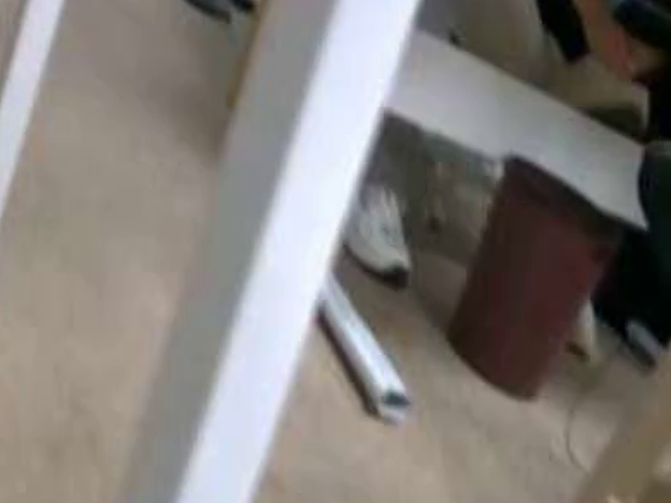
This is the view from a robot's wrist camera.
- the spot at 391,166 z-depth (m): 1.77
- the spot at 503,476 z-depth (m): 1.35
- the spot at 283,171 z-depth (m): 0.29
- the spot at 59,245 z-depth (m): 1.16
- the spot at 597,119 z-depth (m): 1.80
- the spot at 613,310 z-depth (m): 2.17
